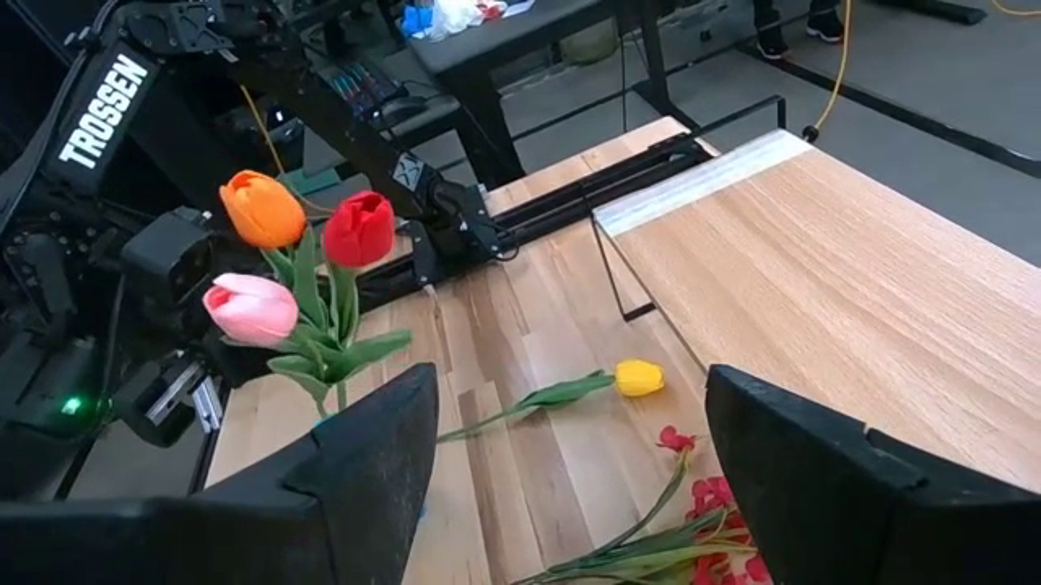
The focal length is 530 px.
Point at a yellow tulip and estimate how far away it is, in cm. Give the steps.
Pixel: (638, 374)
Opposite edges: (615, 378), (664, 378)
Apparent size = 664 - 615 = 49 px
True size ≈ 4.5 cm
Depth = focal length * true size / apparent size = 530 * 4.5 / 49 = 48.7 cm
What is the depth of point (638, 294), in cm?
61.2
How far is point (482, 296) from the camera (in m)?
0.704
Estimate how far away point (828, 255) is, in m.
0.367
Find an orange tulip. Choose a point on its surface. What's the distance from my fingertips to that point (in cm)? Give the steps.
Where the fingertips would meet: pixel (581, 383), depth ≈ 10.9 cm
Orange tulip: pixel (262, 205), depth ≈ 30.8 cm
Forward = object depth - fingertip depth = 30.8 - 10.9 = 19.9 cm
Right of the fingertips ≈ -16.8 cm
Down from the fingertips ≈ -7.0 cm
Straight-line distance = sqrt(forward^2 + right^2 + down^2) = sqrt(19.9^2 + (-16.8)^2 + (-7.0)^2) = 27.0 cm
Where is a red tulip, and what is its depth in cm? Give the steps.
Pixel: (360, 228)
Opposite edges: (326, 229), (394, 229)
Apparent size = 394 - 326 = 68 px
True size ≈ 3.9 cm
Depth = focal length * true size / apparent size = 530 * 3.9 / 68 = 30.4 cm
